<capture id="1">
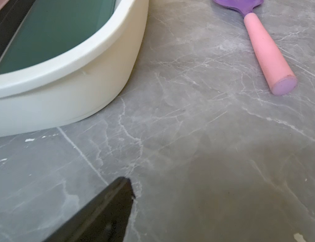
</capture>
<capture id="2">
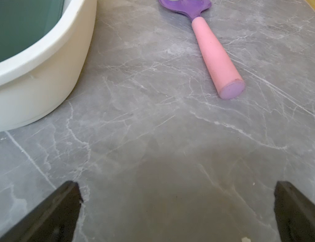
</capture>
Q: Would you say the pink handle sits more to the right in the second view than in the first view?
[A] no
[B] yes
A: A
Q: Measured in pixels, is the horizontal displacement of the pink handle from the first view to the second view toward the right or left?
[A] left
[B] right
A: A
